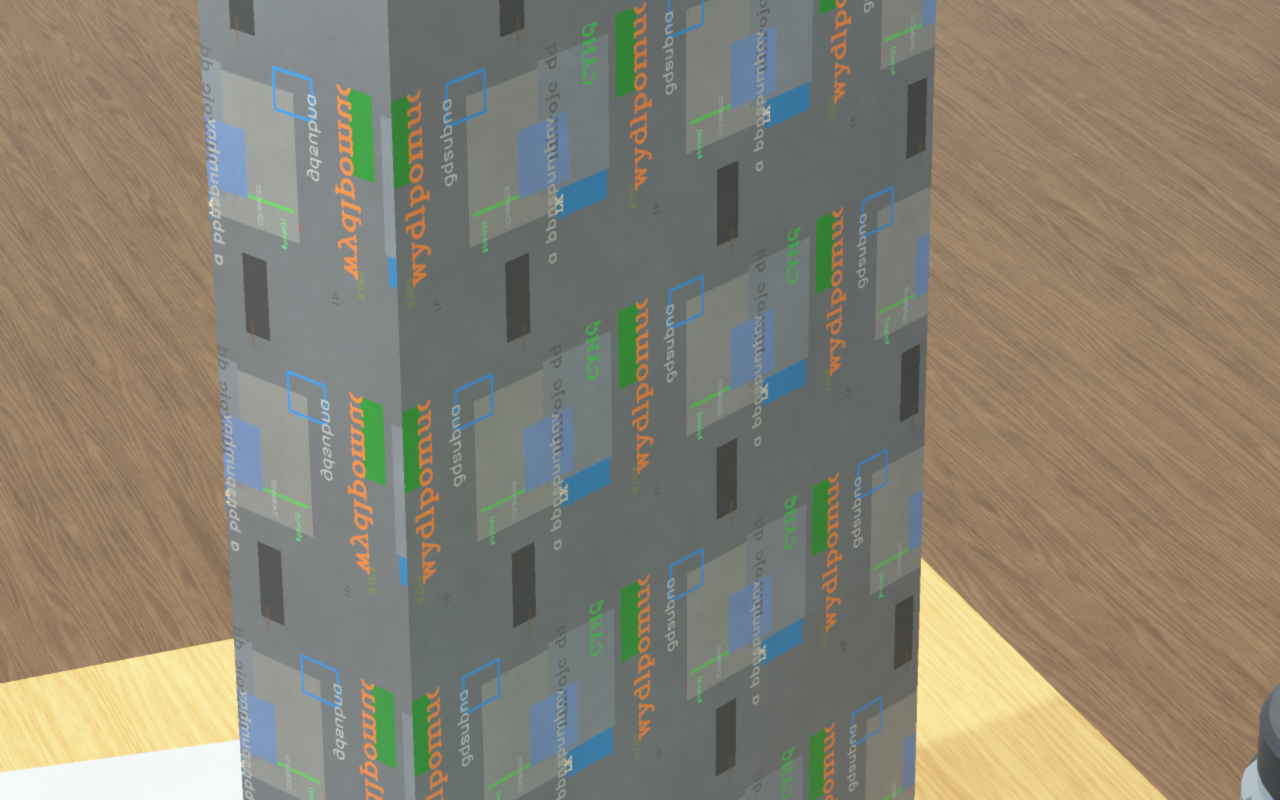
depth of the spot at (893, 414)
=> about 1.00 m
depth of the spot at (1186, 739)
=> about 2.96 m
depth of the spot at (342, 487)
=> about 0.87 m
depth of the spot at (1018, 107)
=> about 4.14 m
depth of the spot at (55, 650)
=> about 3.10 m
depth of the spot at (1031, 99)
=> about 4.16 m
I want to know how far the spot at (86, 426) is from the camera.
=> about 3.46 m
What is the distance between the spot at (1031, 99) and the spot at (55, 650), measured point to point?
=> about 1.46 m
